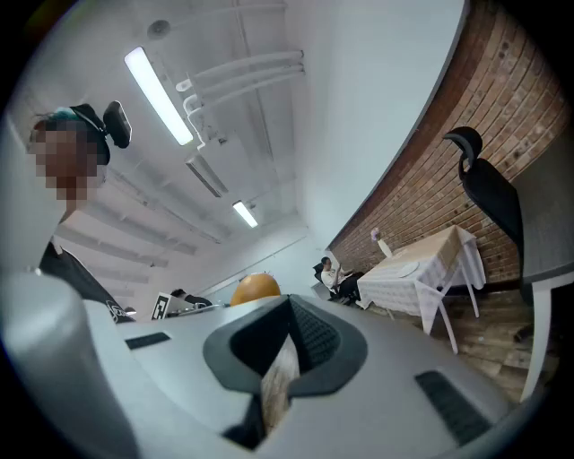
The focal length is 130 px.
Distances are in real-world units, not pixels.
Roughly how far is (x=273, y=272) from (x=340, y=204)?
292.5 cm

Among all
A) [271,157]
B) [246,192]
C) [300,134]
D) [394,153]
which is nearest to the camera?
[394,153]

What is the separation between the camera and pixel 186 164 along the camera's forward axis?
1.47 metres

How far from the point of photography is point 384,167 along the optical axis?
3.296 ft

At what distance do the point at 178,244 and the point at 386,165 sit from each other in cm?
539.2

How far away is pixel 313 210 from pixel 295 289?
2.32 meters

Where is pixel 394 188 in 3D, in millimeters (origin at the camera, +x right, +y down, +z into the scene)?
(1074, -405, 1143)

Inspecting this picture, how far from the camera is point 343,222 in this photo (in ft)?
7.27

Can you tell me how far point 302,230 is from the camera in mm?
4584

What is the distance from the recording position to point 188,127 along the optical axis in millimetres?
1121

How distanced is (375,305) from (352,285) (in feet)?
1.85

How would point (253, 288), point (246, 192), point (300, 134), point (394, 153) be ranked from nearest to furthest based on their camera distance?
point (253, 288)
point (394, 153)
point (300, 134)
point (246, 192)

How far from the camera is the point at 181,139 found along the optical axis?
118.1 cm

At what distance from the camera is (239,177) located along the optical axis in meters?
2.05

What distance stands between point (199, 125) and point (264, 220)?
3.54m

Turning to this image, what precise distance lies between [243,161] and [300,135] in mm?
1047

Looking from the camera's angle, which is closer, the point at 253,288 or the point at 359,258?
the point at 253,288

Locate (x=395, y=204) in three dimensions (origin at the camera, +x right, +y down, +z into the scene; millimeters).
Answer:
(1146, -252, 1212)

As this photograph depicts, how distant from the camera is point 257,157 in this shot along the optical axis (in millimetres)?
2477

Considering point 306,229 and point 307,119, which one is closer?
point 307,119

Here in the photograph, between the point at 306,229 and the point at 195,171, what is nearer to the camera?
the point at 195,171

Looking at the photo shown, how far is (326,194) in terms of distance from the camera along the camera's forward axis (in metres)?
2.30

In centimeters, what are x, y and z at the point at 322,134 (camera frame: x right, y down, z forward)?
(44.2, -121.9, 153.0)
